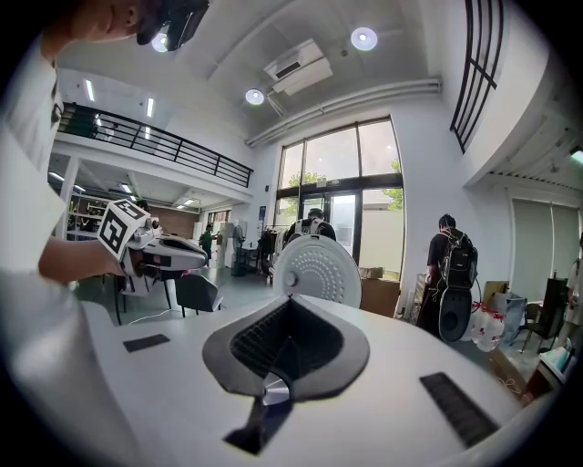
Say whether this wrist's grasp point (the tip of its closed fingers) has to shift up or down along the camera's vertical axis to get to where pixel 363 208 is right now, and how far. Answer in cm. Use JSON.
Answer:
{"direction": "up", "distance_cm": 46.6}

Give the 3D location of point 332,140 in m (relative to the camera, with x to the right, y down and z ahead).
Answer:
(1.153, -2.471, 3.509)

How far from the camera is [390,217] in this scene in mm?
2498

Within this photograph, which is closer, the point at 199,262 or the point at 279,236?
the point at 199,262

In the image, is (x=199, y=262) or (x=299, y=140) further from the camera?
(x=299, y=140)

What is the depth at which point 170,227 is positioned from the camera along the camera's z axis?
5.019 metres

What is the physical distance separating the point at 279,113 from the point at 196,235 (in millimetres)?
5912

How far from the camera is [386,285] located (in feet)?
4.578

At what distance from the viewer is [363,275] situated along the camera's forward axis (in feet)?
5.233

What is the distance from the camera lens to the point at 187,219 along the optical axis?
5.645 metres

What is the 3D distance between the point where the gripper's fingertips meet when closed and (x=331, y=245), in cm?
23.8

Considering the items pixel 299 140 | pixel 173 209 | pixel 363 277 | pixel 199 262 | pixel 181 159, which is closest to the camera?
pixel 199 262

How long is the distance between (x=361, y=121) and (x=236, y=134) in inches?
158.76

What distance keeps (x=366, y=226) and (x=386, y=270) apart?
1.008m

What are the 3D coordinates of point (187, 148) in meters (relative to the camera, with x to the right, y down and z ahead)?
(-2.862, -2.149, 2.921)

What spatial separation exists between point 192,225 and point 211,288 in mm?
6314

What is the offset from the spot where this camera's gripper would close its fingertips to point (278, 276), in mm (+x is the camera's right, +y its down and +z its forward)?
(-36, 106, 315)

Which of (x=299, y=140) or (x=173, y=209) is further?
(x=173, y=209)

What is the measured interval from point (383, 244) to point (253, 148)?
5.277 m

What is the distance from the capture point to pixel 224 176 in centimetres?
403.7

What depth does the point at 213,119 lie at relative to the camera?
3.423m

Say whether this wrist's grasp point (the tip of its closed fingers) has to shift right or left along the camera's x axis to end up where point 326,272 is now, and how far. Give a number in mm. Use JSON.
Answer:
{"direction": "right", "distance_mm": 93}

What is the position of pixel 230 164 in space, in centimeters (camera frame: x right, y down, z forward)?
(-201.6, -205.7, 411.5)

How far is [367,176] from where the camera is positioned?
2.810 m

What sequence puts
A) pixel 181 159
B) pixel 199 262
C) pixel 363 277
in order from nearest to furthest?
1. pixel 199 262
2. pixel 363 277
3. pixel 181 159

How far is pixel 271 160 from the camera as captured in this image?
4.328m

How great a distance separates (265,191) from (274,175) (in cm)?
59.9
